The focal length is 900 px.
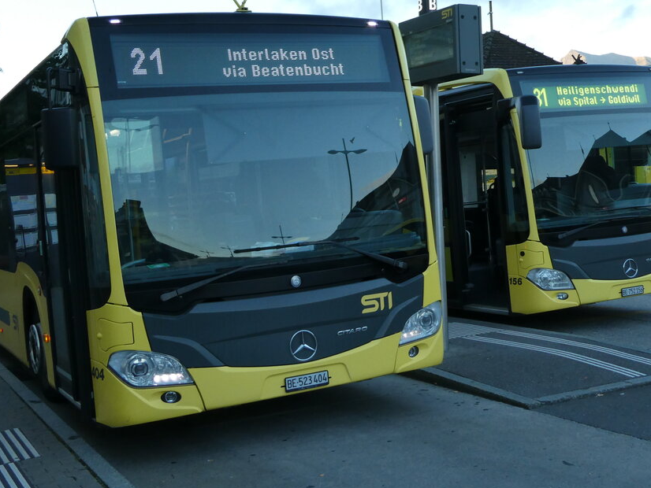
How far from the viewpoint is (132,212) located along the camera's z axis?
5.70 m

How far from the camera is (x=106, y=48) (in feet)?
19.1

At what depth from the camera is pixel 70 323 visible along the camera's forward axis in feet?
21.3

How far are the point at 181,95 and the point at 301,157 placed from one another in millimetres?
916

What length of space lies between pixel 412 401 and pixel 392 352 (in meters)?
1.10

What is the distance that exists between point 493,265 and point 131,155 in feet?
21.5

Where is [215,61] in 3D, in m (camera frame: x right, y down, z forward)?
(-0.75, -1.24, 6.06)

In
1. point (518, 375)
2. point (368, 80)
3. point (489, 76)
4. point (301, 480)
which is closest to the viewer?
point (301, 480)

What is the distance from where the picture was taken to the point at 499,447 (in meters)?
5.96

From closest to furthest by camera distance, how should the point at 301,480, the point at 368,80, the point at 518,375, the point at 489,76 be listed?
1. the point at 301,480
2. the point at 368,80
3. the point at 518,375
4. the point at 489,76

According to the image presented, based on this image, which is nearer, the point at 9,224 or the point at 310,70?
the point at 310,70

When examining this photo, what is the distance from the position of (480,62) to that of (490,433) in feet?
11.8

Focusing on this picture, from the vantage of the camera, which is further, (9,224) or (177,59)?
(9,224)

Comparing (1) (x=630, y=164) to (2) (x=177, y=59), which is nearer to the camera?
(2) (x=177, y=59)

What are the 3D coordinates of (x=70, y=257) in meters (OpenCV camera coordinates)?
(-1.79, 0.10, 6.32)

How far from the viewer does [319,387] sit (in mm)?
6204

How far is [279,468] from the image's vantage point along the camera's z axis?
585cm

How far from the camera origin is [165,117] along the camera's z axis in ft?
19.2

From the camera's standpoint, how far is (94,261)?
228 inches

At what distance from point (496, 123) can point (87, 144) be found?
19.3ft

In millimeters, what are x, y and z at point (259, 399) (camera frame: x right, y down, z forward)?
(-435, 1027, 5991)

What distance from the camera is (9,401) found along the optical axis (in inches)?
341

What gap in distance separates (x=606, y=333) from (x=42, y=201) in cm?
640
